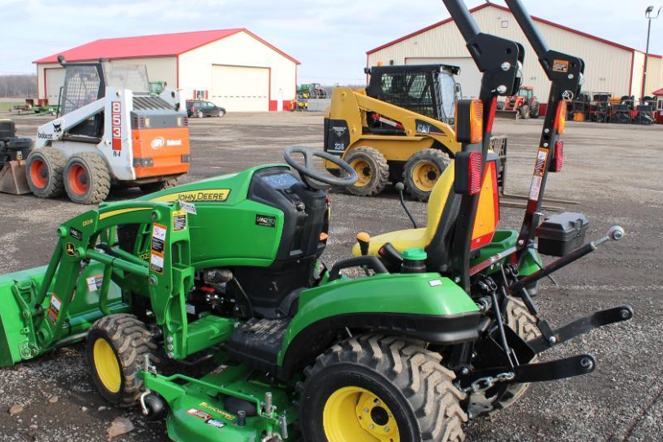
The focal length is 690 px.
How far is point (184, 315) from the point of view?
3.72 meters

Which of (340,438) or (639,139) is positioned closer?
(340,438)

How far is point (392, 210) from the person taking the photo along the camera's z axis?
430 inches

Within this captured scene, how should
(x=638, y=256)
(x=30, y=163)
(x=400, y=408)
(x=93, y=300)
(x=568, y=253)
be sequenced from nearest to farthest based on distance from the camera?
(x=400, y=408), (x=568, y=253), (x=93, y=300), (x=638, y=256), (x=30, y=163)

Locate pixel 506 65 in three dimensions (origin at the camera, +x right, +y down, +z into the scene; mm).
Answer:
(711, -631, 2803)

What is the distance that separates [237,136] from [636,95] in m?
33.3

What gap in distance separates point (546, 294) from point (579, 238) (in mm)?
3033

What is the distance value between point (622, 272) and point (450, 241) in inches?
182

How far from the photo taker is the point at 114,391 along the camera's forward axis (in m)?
3.95

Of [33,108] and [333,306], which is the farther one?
[33,108]

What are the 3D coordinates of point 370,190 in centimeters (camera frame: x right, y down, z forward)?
(69, -53, 1208)

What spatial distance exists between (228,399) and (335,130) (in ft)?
31.6

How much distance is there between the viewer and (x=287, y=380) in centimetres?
337

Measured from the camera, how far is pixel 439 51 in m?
49.1

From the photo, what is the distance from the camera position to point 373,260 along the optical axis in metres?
3.37

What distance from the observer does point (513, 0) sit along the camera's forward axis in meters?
3.61

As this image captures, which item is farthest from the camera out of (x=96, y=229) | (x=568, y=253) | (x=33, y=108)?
(x=33, y=108)

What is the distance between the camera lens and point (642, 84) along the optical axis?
4863 centimetres

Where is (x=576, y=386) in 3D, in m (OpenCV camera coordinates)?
(1.58, 1.06, 4.40)

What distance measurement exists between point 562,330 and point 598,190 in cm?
1071

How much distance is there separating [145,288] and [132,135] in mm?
7076

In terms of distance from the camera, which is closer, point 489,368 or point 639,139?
point 489,368

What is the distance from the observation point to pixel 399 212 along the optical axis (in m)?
10.7
